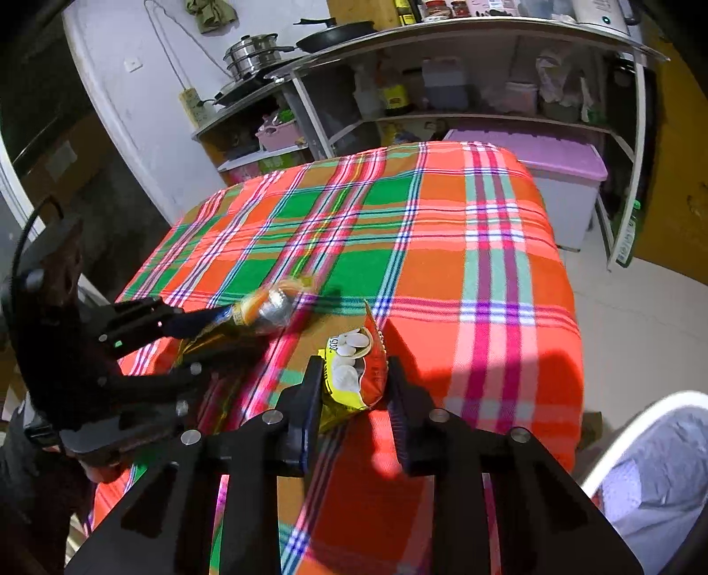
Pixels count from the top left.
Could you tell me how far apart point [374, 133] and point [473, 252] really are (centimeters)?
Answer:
114 centimeters
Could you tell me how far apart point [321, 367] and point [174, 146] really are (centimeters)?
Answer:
144 centimeters
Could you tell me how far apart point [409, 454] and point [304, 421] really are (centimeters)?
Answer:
3 centimeters
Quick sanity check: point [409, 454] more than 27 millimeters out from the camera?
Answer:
yes
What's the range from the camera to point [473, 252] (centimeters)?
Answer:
16 centimeters
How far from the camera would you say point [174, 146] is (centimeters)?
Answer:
97 centimeters
